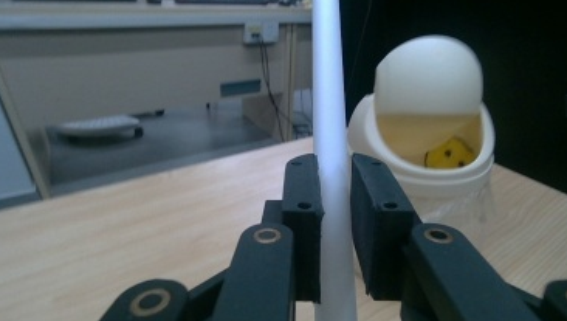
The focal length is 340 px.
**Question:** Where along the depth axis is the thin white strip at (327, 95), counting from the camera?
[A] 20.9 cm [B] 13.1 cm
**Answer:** B

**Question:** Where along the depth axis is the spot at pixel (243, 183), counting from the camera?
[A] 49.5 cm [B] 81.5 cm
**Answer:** A

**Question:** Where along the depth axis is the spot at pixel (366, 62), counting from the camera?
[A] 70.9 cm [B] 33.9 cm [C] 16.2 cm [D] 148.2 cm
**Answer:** D

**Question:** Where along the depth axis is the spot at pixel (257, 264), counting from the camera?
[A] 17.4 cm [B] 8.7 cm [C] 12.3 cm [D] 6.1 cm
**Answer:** D

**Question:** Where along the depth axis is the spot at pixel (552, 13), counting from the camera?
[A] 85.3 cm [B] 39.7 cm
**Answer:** A

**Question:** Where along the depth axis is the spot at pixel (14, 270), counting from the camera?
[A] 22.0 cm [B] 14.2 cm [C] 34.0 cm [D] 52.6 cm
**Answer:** C

